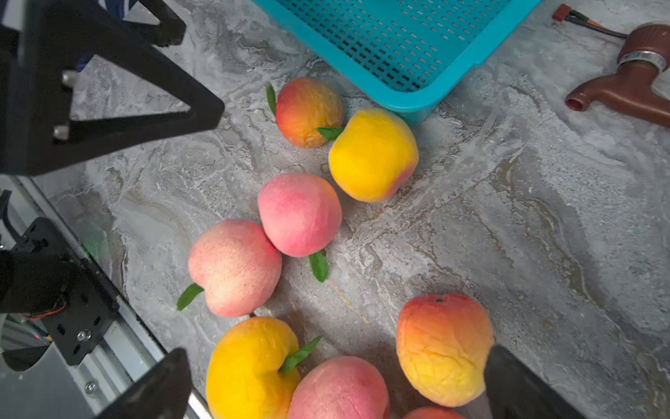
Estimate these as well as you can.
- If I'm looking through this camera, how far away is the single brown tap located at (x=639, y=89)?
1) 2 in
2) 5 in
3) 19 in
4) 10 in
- 4
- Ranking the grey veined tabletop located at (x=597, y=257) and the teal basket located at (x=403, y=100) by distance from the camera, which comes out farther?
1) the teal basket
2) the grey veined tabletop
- 2
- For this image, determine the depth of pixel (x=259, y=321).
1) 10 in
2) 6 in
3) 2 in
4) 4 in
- 1
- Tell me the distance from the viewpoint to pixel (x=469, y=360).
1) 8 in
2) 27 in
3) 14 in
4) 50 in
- 1
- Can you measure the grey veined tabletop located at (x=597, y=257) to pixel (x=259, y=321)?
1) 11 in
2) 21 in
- 1
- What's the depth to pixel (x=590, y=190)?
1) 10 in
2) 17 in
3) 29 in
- 1
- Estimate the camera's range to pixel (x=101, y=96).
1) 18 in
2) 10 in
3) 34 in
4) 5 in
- 1
